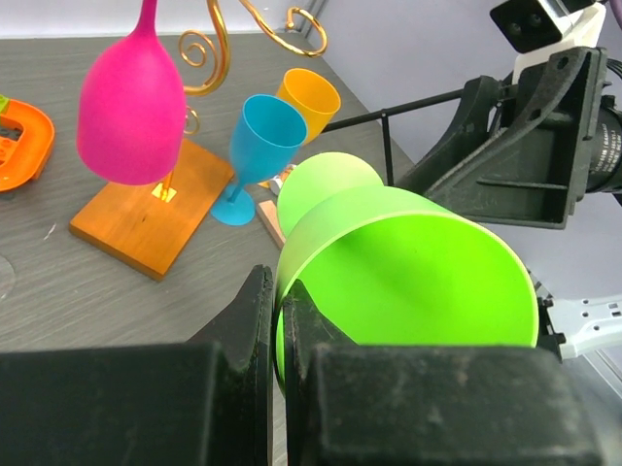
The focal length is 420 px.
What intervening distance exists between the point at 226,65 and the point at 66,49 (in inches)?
15.80

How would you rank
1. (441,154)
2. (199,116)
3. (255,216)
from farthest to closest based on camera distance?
(199,116) > (255,216) > (441,154)

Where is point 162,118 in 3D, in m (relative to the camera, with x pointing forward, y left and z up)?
(0.299, 0.108, 0.083)

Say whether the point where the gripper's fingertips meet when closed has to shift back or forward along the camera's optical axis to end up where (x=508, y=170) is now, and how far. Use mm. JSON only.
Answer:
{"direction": "forward", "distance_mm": 97}

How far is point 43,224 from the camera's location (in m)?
0.459

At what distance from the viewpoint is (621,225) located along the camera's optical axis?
2.379 feet

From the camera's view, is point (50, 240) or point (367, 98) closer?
point (50, 240)

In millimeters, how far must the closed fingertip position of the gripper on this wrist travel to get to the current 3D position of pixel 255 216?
467

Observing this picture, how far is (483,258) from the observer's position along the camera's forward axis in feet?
0.474

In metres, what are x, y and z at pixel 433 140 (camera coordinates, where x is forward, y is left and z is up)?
(0.872, -0.251, 0.190)

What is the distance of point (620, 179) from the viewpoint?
0.918ft

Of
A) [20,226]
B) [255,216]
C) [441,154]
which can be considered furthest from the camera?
[255,216]

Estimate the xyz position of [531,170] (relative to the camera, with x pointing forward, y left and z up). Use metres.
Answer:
(0.247, -0.127, 0.036)

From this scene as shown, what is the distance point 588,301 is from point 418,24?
600 mm

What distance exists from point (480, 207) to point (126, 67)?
242 millimetres

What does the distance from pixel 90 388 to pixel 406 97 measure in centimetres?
94.6

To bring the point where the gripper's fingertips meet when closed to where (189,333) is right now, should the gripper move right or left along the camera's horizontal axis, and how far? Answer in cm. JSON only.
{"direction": "left", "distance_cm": 12.8}

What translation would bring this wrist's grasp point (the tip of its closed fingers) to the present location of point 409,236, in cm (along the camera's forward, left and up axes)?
(3.6, -5.3, 1.7)

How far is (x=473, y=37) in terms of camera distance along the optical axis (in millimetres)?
778

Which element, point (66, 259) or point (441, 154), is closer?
point (441, 154)

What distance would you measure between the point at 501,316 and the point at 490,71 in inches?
29.79

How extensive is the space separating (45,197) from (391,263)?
17.87 inches

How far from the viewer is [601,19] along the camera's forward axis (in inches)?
10.29

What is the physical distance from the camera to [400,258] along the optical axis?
0.189 metres

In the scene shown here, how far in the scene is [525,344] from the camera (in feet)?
0.449

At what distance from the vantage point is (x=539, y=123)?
0.786 feet

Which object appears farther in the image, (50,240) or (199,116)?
(199,116)
